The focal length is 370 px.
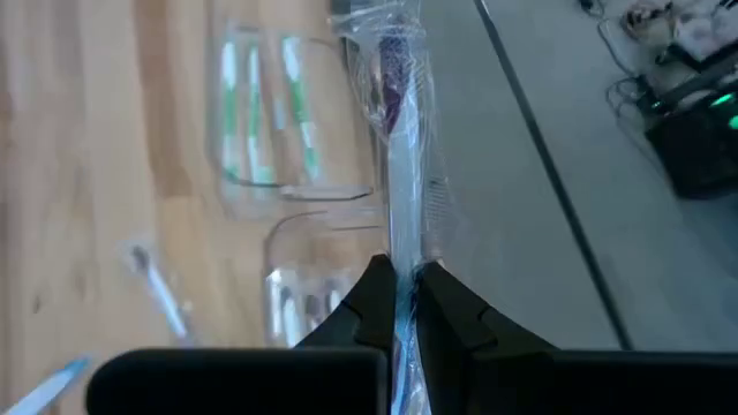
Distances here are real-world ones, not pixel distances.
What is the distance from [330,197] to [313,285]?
91 millimetres

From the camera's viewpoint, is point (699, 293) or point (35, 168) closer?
point (35, 168)

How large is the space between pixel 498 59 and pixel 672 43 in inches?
54.92

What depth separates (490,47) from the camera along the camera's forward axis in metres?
2.079

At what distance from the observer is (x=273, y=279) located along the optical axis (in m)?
0.336

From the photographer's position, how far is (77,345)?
0.269 m

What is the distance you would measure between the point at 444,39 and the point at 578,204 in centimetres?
109.8

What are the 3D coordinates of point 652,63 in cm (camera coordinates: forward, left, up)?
(254.6, -195.0, 100.5)

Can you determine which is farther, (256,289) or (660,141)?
(660,141)

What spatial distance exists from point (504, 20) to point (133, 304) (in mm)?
2475

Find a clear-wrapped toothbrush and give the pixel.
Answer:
(401, 150)

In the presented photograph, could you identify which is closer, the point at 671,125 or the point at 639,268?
the point at 639,268

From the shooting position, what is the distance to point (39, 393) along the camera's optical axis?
24.9 cm

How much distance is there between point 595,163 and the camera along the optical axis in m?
2.069

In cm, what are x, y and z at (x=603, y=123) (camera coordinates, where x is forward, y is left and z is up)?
(223.0, -141.3, 51.8)

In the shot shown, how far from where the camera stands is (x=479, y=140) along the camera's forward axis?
1.802 m

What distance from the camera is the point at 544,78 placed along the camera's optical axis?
85.23 inches

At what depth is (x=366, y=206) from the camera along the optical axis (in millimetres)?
397
